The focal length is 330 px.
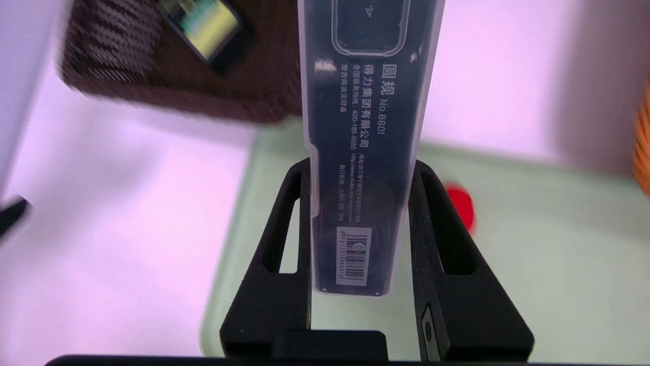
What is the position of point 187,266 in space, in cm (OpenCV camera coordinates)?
(-15.9, 9.2, 37.2)

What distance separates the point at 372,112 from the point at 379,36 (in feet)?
0.064

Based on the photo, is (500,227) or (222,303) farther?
(222,303)

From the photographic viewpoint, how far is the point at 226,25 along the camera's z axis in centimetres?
33.5

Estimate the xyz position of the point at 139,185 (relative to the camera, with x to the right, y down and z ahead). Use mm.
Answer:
(-237, 1, 413)

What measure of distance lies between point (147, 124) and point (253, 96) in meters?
0.163

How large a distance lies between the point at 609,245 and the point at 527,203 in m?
0.062

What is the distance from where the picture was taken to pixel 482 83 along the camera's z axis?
296 mm

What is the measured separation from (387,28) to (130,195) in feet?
1.416

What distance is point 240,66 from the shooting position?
0.374 metres

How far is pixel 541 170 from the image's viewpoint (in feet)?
0.883

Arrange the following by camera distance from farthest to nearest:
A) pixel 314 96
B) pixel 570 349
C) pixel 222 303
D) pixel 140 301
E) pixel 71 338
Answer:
pixel 71 338 → pixel 140 301 → pixel 222 303 → pixel 570 349 → pixel 314 96

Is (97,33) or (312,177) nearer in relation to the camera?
(312,177)

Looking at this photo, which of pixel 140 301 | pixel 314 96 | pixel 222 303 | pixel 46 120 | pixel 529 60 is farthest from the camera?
pixel 46 120

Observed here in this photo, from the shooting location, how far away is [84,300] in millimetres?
417

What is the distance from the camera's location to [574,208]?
25.8 centimetres

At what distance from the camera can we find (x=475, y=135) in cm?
29.1

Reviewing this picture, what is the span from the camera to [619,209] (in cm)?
24.9

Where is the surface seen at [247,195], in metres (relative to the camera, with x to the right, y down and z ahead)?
(-0.087, 0.012, 0.356)

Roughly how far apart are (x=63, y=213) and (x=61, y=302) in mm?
118

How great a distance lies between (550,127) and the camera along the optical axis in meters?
0.273

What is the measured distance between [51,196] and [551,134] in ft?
2.014

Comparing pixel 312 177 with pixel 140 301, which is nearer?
pixel 312 177
